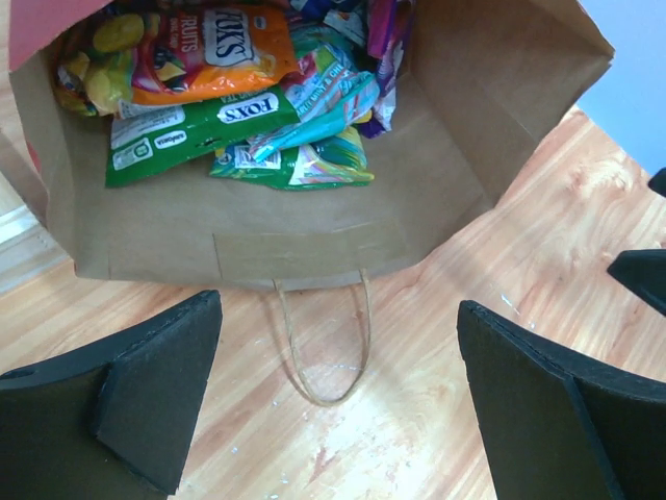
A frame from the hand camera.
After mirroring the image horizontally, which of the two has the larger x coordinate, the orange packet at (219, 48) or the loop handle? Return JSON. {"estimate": "the orange packet"}
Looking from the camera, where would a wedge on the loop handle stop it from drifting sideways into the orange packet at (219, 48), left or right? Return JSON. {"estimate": "left"}
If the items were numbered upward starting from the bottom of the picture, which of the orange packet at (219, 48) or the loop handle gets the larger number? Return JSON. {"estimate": "the orange packet"}
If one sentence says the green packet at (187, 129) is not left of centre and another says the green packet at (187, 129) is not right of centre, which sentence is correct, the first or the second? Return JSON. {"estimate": "the second"}
